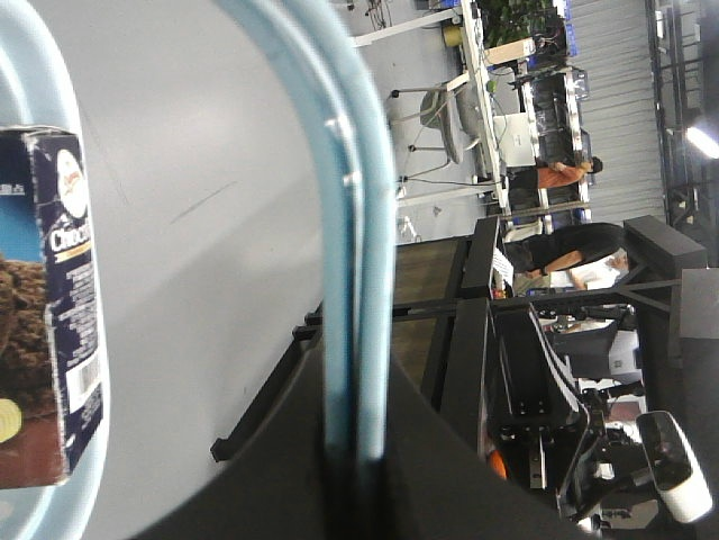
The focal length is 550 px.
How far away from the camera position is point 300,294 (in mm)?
2198

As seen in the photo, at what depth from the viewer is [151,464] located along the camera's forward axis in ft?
4.404

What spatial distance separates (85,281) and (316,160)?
0.587ft

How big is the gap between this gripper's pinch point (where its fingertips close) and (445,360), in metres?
1.624

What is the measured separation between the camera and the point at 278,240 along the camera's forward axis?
209.1 centimetres

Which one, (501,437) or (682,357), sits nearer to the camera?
(501,437)

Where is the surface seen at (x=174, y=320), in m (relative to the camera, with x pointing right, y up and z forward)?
(-0.459, -0.200, 1.498)

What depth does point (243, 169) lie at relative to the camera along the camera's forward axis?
194.5 cm

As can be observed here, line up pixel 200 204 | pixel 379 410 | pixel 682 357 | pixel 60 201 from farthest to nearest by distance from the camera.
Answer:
pixel 200 204, pixel 682 357, pixel 60 201, pixel 379 410

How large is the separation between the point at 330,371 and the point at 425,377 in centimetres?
160.6

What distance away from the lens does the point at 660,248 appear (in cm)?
184.3

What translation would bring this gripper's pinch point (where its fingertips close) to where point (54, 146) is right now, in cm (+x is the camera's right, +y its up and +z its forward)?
(-10.4, 6.6, 8.0)

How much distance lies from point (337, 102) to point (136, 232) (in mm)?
1434

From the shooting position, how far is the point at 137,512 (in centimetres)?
128.2

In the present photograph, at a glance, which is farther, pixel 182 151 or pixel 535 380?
pixel 182 151

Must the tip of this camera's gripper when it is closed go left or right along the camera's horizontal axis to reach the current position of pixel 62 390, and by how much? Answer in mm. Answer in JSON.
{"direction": "left", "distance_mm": 108}

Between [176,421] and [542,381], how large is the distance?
125.2 cm

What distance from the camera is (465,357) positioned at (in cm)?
159.8

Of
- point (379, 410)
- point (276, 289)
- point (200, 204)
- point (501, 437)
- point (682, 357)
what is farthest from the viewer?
point (276, 289)

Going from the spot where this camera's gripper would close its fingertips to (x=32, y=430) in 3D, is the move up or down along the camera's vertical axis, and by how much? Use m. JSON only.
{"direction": "down", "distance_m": 0.039}

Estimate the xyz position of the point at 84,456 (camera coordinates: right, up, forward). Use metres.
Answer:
(-0.108, -0.087, 0.232)

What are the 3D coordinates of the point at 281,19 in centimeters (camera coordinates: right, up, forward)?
(-0.9, 3.3, 8.1)

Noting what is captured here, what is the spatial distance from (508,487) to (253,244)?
1.896 metres

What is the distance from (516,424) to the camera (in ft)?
1.230

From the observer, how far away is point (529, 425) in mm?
398

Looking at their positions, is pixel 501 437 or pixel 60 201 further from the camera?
pixel 501 437
